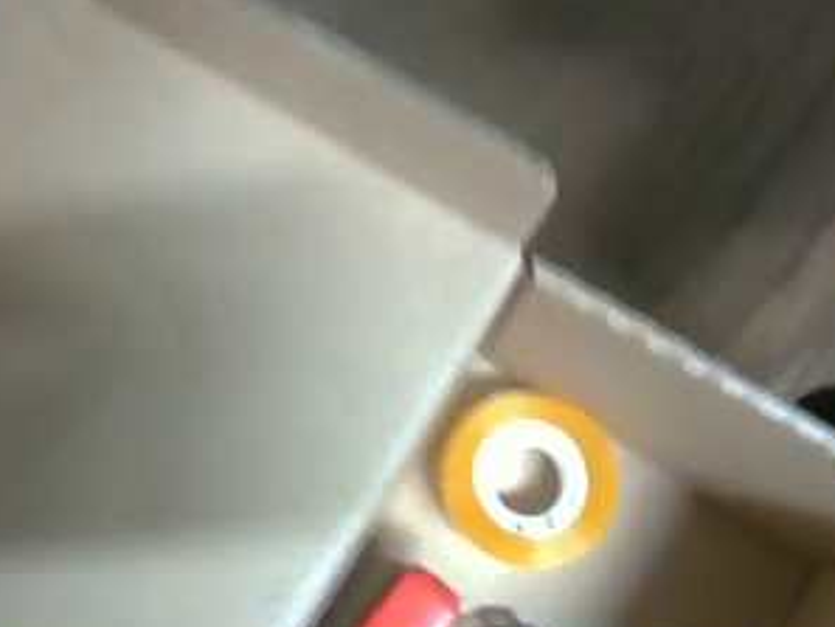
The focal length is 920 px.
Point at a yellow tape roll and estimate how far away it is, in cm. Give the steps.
Pixel: (521, 428)
Edges: (467, 415), (594, 542)
Size in pixels = √((594 − 467)² + (542 − 415)²) = 180 px
Physical size ≈ 5.9 cm
Distance = focal length × physical size ÷ size in pixels = 920 × 5.9 ÷ 180 = 30.2 cm
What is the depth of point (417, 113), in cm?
22.3
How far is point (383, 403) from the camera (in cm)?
21.8
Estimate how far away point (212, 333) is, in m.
0.223
